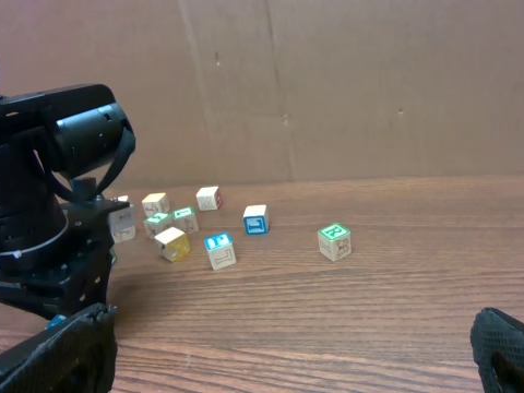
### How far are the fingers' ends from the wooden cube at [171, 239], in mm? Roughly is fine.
399mm

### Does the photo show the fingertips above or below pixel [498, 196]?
below

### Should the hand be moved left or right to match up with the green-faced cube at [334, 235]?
right

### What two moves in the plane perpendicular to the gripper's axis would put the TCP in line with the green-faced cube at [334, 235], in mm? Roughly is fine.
right: 34mm, down: 145mm

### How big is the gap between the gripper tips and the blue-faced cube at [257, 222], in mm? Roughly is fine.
400mm

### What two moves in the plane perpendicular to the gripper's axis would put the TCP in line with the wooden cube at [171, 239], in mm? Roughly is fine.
left: 172mm, down: 170mm

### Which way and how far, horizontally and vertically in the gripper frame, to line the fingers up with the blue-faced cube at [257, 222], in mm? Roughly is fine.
left: 67mm, down: 166mm

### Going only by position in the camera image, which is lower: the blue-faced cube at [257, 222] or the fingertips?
the fingertips

